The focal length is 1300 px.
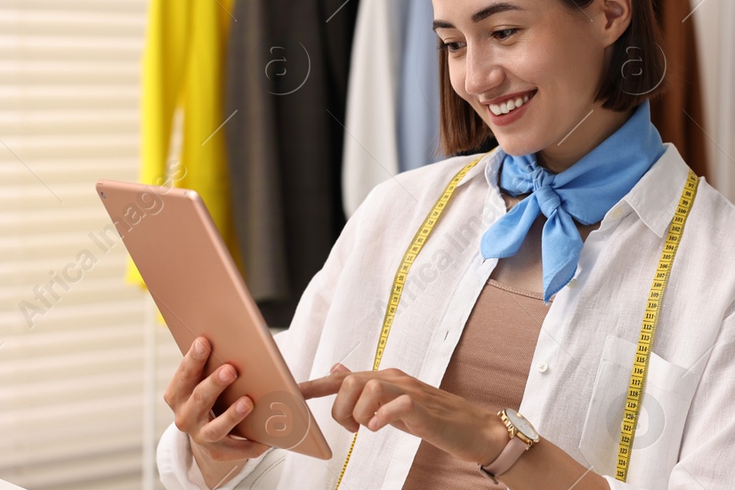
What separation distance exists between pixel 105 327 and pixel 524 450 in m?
2.20

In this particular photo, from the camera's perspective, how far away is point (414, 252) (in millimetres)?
1581

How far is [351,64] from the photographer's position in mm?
2849

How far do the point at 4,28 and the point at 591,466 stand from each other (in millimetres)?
2125

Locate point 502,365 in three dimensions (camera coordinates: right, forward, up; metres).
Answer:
(0.15, 1.46, -0.14)

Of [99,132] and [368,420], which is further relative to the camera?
[99,132]

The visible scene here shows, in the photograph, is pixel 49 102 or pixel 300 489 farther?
pixel 49 102

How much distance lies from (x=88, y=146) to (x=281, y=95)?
2.19 ft

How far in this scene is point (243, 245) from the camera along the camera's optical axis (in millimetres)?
2759

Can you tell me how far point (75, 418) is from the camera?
10.5 ft

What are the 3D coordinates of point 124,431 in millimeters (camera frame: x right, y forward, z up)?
(-608, 3307, -469)

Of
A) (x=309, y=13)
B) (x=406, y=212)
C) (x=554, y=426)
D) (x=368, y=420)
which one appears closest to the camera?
(x=368, y=420)

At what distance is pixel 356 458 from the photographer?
1485mm

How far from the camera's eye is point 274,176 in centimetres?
274

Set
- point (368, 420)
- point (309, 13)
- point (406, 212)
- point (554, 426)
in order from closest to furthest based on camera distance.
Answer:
point (368, 420) → point (554, 426) → point (406, 212) → point (309, 13)

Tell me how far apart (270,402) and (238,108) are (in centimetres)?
160

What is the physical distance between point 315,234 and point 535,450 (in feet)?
5.29

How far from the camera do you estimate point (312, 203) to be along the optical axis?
2.79 m

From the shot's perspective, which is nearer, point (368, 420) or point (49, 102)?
point (368, 420)

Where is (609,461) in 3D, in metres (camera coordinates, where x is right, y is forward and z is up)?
(0.26, 1.38, -0.23)

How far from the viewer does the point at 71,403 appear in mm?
3213

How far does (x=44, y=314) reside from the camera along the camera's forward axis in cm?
316

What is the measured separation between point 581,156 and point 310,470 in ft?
1.59
